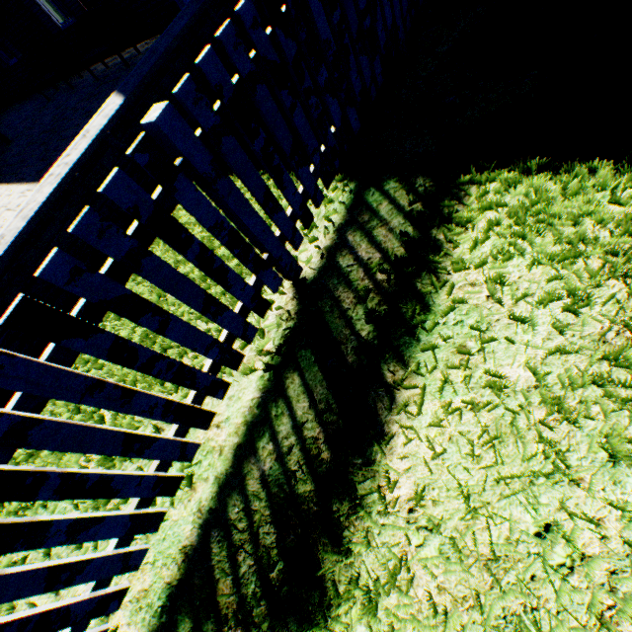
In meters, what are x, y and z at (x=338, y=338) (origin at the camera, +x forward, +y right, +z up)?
(2.15, 0.15, -0.15)

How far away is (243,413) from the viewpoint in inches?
86.7

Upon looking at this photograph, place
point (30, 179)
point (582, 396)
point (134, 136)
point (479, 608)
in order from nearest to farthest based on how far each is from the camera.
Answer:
point (479, 608) < point (582, 396) < point (134, 136) < point (30, 179)

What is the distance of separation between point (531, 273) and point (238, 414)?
80.7 inches

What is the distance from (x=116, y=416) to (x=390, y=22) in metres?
4.24

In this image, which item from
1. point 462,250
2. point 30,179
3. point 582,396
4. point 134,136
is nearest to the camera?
point 582,396

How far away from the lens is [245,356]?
241 centimetres

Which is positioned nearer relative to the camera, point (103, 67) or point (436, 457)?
point (436, 457)

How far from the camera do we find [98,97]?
7.97 m

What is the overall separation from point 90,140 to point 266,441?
13.3ft

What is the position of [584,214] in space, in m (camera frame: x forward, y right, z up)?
(1.80, 1.53, 0.58)

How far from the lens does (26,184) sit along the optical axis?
7.21 metres

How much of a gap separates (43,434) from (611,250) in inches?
111

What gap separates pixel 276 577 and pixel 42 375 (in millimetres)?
1504

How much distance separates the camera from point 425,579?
1424 millimetres

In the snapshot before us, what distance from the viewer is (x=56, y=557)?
2336mm

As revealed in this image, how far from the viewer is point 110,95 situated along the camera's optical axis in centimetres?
754

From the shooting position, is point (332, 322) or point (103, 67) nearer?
point (332, 322)

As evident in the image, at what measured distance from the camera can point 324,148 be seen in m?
2.50

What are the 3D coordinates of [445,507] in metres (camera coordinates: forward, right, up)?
(1.51, 0.62, -0.91)

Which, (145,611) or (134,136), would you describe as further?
(134,136)

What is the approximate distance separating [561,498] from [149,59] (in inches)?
231

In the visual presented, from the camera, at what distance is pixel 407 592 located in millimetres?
1411
